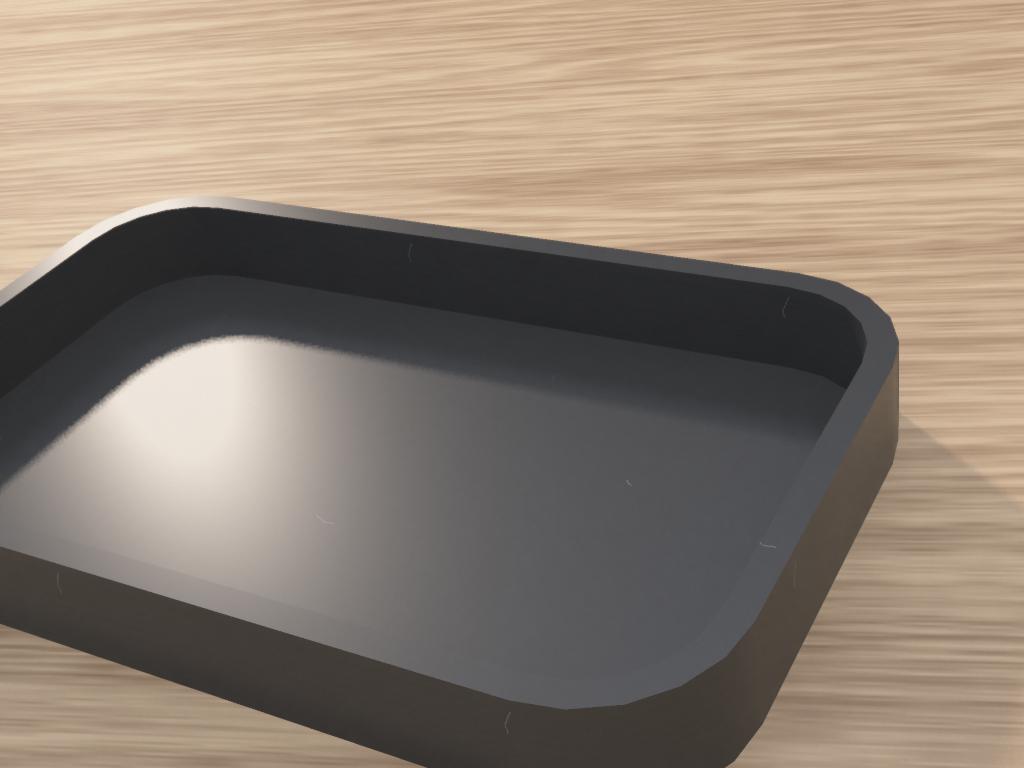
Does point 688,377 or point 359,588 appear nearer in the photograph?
point 359,588

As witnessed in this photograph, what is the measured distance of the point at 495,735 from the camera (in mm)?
251

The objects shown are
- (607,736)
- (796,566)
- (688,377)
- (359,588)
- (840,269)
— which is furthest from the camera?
(840,269)

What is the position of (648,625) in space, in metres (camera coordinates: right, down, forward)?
(0.026, 0.047, 0.285)

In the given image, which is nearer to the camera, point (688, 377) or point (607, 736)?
point (607, 736)

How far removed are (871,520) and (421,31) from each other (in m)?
0.34

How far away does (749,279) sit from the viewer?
34.1cm

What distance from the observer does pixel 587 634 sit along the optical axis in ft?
0.94

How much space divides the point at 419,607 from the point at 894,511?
10.0 cm

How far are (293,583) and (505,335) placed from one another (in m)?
0.10

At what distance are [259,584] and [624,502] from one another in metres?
0.08

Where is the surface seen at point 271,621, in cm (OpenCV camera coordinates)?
(-4.4, 4.3, 26.8)

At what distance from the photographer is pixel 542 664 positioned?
280mm

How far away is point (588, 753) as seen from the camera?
24.5cm

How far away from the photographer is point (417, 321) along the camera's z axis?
1.282 ft

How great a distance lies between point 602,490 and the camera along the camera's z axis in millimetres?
321

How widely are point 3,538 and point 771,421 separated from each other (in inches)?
6.55

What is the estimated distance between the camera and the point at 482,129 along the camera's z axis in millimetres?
494

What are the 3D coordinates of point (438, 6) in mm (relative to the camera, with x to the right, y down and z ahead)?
(-30, -153, 599)

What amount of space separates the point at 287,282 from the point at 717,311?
0.431ft

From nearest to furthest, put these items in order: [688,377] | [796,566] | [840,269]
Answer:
[796,566], [688,377], [840,269]

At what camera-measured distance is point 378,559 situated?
31.3 centimetres

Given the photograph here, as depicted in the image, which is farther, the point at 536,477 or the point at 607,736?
the point at 536,477
